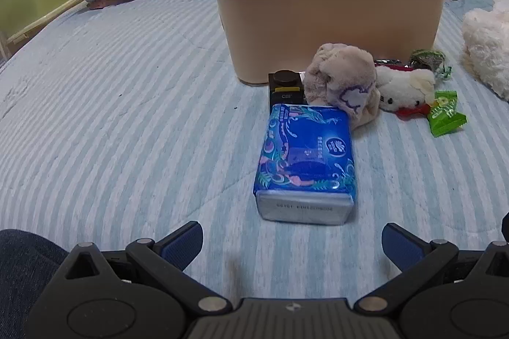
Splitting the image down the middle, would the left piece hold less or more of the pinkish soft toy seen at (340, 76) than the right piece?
less

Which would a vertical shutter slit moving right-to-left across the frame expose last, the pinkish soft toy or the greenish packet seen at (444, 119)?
the pinkish soft toy

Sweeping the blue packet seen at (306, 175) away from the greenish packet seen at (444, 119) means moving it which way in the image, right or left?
left

